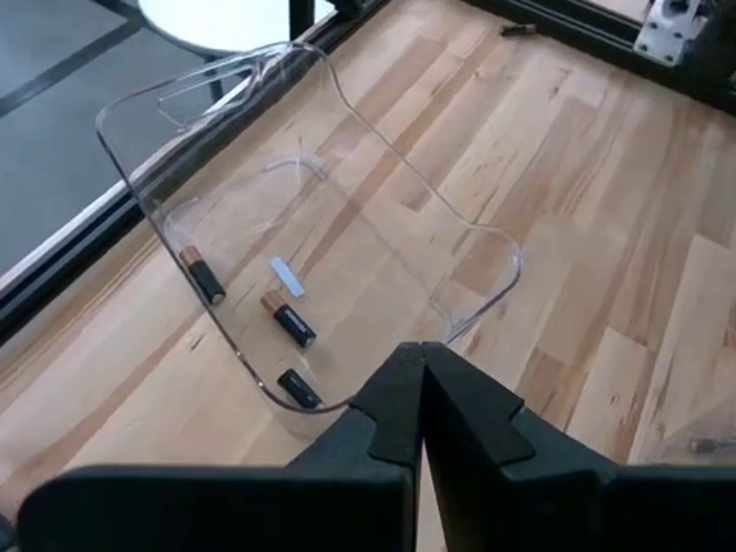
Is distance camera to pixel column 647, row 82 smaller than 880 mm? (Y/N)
Y
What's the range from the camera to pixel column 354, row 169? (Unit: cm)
46.0 cm.
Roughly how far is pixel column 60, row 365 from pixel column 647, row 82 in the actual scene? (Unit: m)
It comes to 0.649 m.
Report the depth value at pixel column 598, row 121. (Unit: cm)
Its depth is about 52.3 cm.
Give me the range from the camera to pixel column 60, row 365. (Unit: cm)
34.2 cm.
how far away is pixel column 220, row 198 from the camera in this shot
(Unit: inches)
I'd estimate 16.9 in.
